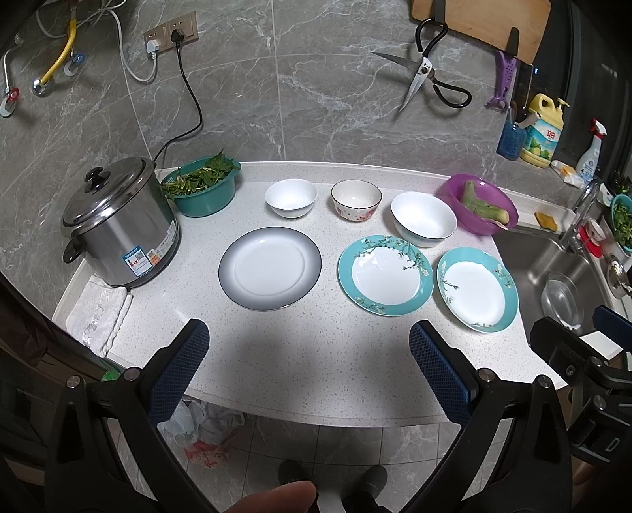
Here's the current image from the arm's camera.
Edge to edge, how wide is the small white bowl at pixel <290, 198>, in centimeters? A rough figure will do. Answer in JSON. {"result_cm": 11}
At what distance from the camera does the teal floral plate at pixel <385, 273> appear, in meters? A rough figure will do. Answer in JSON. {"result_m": 0.43}
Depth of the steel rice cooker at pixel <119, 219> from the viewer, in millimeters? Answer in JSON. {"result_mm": 326}
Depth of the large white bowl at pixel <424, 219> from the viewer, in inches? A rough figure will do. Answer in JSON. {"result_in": 20}
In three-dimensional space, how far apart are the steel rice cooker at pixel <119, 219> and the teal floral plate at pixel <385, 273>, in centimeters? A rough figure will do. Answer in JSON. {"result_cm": 49}
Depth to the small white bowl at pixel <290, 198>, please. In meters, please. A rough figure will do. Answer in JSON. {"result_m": 0.56}
